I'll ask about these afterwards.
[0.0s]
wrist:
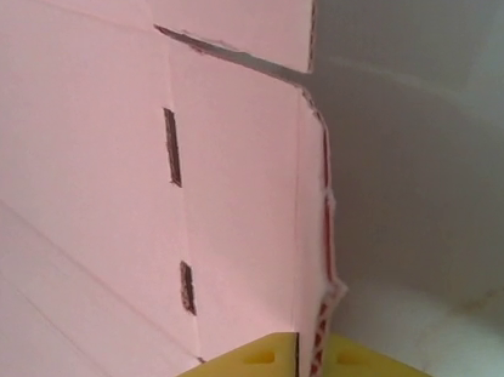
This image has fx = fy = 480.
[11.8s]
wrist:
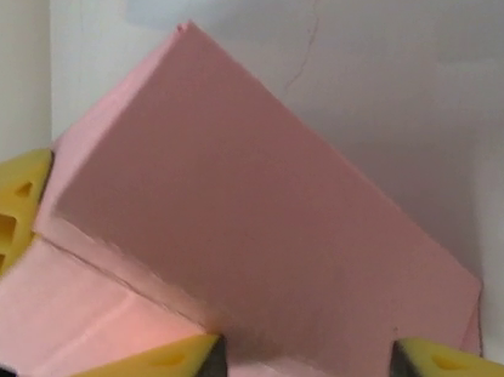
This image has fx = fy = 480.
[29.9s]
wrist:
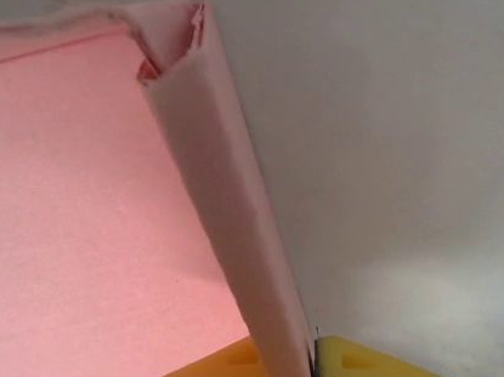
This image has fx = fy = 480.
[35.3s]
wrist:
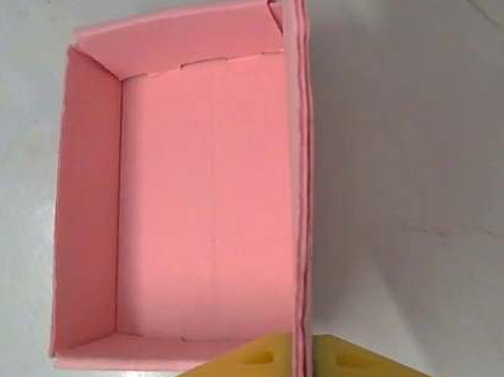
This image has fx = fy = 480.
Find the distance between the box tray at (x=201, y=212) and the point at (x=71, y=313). Straight line: 7.4 cm.
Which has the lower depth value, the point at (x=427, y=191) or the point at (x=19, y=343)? The point at (x=427, y=191), by the look of it.
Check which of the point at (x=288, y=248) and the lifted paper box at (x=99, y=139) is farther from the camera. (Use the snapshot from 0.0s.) It would be the lifted paper box at (x=99, y=139).
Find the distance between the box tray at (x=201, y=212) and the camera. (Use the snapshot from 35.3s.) That's 24.3 cm.
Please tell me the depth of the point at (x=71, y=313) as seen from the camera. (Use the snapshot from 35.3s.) 22.2 cm, roughly.
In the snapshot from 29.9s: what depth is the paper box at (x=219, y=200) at It's 5.6 cm away.
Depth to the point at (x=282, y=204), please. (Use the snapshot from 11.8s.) Close to 9.3 cm.
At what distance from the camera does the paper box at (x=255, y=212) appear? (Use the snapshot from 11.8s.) 9.0 cm from the camera.
